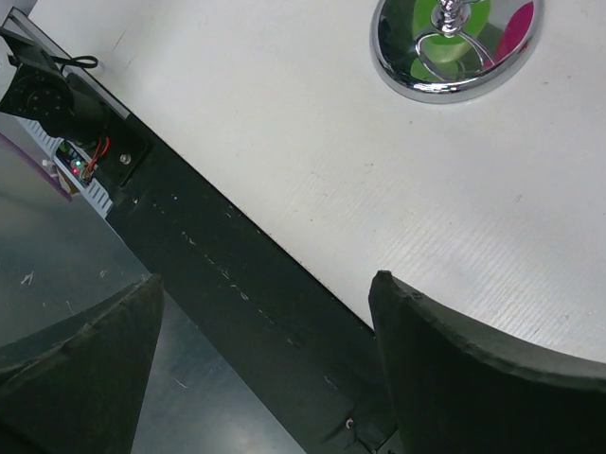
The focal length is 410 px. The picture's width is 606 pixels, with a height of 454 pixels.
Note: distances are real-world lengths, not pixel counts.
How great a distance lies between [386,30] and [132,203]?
350 mm

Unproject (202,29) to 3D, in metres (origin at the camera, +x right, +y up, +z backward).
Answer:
(-0.126, 0.245, -0.498)

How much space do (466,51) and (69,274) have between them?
0.527 meters

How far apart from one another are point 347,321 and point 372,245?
76 millimetres

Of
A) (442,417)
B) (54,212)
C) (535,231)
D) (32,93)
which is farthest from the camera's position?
(54,212)

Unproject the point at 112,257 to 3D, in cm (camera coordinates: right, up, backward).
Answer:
(-24.2, -3.9, -49.9)

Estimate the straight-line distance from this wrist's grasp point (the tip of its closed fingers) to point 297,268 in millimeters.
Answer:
269

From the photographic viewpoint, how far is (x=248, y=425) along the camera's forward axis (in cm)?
41.2

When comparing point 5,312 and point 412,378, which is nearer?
point 412,378

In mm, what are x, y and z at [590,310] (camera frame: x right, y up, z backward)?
(223, -65, -333)

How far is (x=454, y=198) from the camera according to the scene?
37.7 cm

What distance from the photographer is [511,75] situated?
374 millimetres

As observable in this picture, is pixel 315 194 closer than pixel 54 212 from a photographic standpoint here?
Yes

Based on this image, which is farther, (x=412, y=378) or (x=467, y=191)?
(x=467, y=191)

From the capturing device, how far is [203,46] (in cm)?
49.4

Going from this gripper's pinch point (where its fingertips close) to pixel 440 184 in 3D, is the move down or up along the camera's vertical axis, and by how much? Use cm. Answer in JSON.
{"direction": "up", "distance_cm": 5.7}

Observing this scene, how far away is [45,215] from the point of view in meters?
0.551

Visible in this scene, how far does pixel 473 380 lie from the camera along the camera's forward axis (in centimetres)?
7.8

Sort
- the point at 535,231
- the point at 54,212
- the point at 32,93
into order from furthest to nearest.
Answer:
1. the point at 54,212
2. the point at 32,93
3. the point at 535,231

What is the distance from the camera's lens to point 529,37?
363mm

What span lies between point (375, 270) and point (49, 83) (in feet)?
1.303

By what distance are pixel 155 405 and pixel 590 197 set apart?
471mm

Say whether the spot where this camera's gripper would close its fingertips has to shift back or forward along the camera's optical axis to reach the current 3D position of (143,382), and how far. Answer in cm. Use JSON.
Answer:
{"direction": "back", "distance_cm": 2.9}

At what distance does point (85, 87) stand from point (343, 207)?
1.355ft

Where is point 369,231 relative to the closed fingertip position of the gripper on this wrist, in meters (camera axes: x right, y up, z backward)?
(0.076, 0.015, -0.249)

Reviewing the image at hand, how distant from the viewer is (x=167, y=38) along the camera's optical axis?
515 mm

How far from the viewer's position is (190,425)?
433 mm
